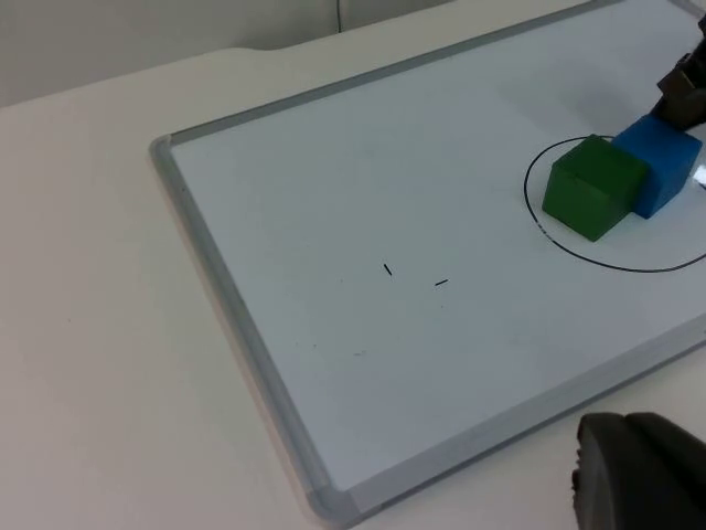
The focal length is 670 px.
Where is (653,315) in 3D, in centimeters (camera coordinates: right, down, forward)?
(20.4, 2.6, 46.9)

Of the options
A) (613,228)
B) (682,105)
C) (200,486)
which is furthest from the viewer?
(613,228)

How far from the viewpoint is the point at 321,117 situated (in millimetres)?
634

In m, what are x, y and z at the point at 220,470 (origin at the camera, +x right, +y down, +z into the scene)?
(-0.082, 0.116, 0.408)

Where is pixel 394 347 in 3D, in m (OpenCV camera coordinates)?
(0.025, 0.048, 0.460)

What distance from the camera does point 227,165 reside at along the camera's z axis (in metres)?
0.595

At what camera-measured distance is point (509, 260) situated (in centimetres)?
50.7

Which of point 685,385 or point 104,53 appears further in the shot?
point 104,53

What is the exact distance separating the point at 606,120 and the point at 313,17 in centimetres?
34.2

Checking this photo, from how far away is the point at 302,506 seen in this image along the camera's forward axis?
391mm

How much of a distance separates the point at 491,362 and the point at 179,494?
212mm

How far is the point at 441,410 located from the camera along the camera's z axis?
0.427 meters

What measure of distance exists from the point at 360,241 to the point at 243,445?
7.31 inches

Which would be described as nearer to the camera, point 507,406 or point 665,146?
point 507,406

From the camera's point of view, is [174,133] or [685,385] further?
[174,133]

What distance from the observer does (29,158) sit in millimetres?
612

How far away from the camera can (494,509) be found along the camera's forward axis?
1.269 ft

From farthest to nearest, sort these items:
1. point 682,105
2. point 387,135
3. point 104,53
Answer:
point 104,53 > point 387,135 > point 682,105

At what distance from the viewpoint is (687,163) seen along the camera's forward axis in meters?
0.503

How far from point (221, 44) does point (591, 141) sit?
41.4 centimetres

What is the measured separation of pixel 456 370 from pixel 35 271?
0.326 metres

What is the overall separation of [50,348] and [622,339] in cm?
39.1

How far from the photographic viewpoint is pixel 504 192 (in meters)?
0.555
